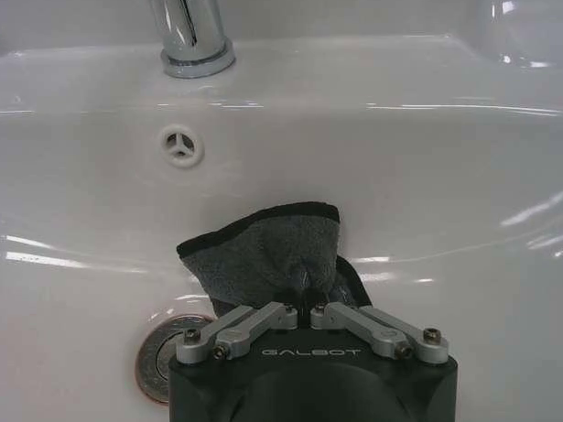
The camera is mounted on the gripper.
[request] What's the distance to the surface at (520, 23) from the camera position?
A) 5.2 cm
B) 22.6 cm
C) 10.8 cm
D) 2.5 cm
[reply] B) 22.6 cm
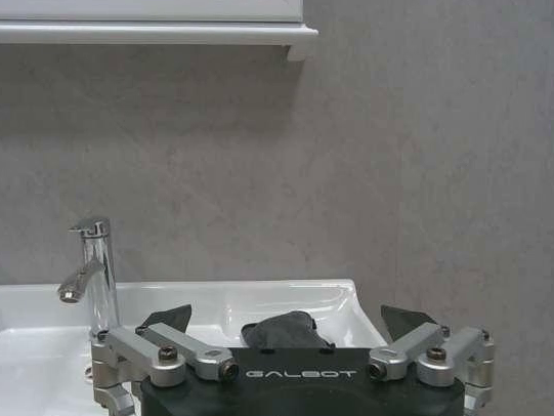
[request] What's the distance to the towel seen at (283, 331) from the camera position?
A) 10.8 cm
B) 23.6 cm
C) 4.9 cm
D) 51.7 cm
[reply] D) 51.7 cm
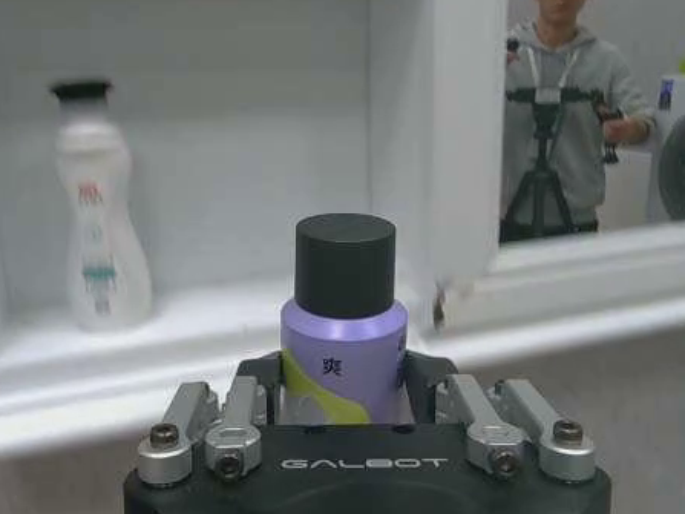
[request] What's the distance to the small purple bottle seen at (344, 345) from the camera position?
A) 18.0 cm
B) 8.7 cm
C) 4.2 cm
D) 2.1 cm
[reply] A) 18.0 cm
